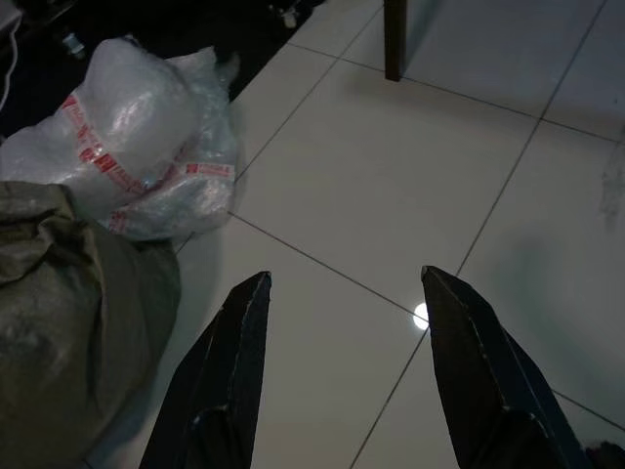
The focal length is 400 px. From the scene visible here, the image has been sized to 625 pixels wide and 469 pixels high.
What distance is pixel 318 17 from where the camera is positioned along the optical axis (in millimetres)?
1202

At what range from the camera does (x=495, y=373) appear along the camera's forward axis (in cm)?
7.1

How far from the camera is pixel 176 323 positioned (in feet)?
2.71

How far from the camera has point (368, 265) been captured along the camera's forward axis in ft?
2.67

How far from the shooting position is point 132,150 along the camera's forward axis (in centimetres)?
77.5

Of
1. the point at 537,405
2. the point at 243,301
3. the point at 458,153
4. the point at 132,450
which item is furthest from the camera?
the point at 458,153

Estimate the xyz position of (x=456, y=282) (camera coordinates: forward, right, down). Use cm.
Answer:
(9.6, 3.4, 1.2)

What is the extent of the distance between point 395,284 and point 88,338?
20.94 inches

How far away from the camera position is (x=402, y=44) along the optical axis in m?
0.95

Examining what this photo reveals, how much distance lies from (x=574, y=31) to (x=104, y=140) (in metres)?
1.13

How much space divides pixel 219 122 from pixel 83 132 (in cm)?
30.3

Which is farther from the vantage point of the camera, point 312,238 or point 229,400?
point 312,238

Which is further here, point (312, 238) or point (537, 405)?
point (312, 238)

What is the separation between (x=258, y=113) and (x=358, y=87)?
27.0cm

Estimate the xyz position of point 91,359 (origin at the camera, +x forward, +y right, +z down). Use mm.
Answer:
(604, -338, 188)

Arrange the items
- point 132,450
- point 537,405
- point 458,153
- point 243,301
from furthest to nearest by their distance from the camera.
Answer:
point 458,153, point 132,450, point 243,301, point 537,405

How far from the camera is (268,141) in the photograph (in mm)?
1005

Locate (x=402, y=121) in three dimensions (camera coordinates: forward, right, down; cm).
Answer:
(96.4, 20.9, -27.0)

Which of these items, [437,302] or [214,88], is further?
[214,88]

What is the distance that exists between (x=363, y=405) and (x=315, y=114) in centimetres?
68.5

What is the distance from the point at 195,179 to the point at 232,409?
0.86 meters

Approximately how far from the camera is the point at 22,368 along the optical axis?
516 millimetres

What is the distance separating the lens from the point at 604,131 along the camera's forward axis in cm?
86.5
